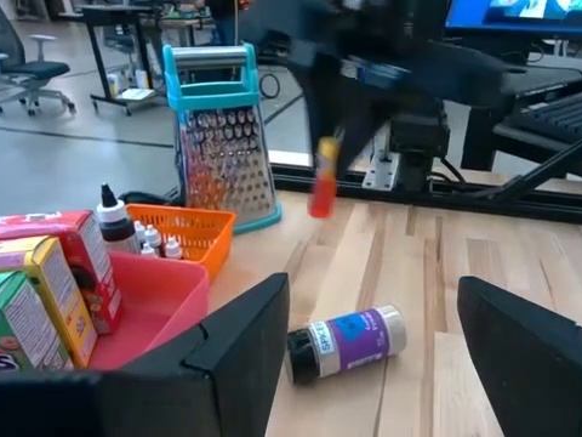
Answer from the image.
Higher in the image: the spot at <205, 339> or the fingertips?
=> the fingertips
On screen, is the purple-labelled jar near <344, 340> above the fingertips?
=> no
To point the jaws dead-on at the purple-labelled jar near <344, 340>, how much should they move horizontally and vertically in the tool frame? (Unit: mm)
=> left by 6 mm / down by 159 mm
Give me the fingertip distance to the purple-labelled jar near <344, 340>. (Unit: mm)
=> 248 mm
